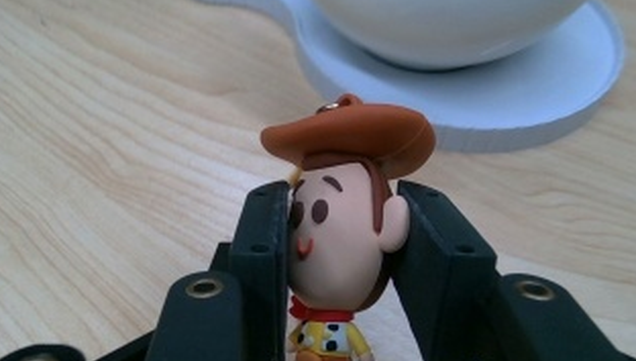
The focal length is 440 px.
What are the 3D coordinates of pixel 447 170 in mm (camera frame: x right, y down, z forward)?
(56, -4, 195)

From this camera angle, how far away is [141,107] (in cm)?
21.8

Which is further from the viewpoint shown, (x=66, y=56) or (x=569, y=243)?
(x=66, y=56)

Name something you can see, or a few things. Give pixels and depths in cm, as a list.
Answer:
- cowboy figurine [337,245]: 9.1 cm

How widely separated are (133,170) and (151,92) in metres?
0.051

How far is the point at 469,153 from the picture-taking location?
201 mm

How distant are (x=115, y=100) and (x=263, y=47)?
0.274ft

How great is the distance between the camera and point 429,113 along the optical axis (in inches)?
7.77

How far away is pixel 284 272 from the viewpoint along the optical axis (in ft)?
0.258

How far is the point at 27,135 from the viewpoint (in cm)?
20.6

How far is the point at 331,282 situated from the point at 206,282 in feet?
0.093

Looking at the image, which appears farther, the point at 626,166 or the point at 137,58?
the point at 137,58

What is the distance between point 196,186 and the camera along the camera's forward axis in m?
0.188

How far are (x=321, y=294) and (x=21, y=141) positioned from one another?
0.184 metres

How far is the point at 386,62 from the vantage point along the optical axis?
21.6 cm

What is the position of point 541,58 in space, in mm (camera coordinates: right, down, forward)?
(109, -60, 223)

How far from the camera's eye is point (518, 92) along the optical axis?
20.6cm

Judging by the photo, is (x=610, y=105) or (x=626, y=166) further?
(x=610, y=105)
